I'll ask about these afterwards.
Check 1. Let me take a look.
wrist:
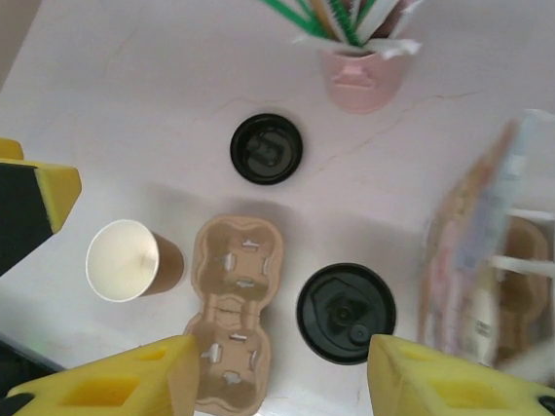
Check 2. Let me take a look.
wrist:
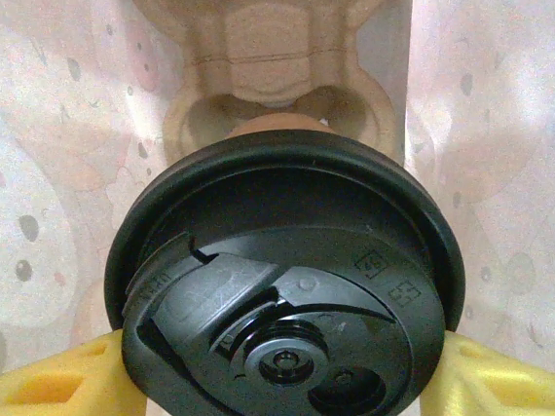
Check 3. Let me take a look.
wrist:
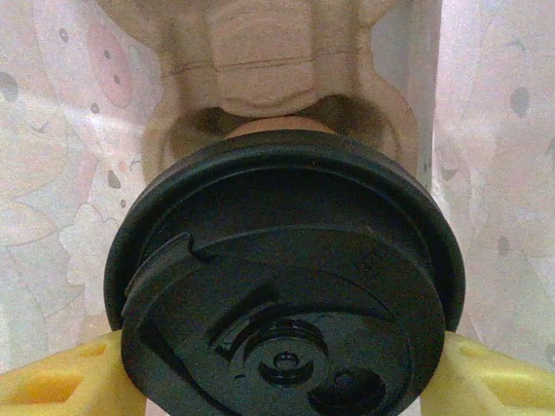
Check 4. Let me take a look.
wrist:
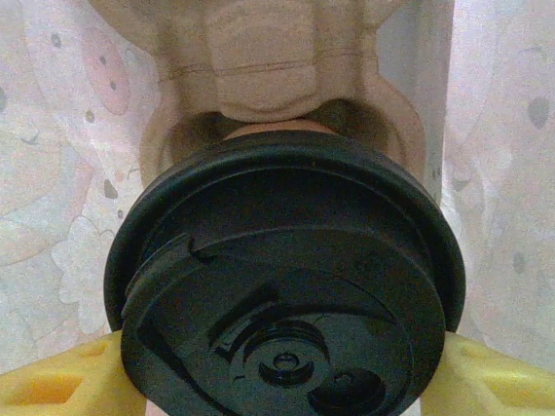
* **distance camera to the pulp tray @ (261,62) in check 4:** 12 cm.
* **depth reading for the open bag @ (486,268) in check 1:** 18 cm.
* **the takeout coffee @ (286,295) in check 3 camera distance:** 7 cm.
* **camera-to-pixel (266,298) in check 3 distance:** 7 cm.
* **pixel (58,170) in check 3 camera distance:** 11 cm.
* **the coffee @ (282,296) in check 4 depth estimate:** 7 cm.
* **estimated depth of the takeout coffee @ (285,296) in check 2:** 7 cm.
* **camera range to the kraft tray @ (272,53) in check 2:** 16 cm.
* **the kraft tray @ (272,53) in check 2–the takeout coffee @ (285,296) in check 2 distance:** 12 cm.
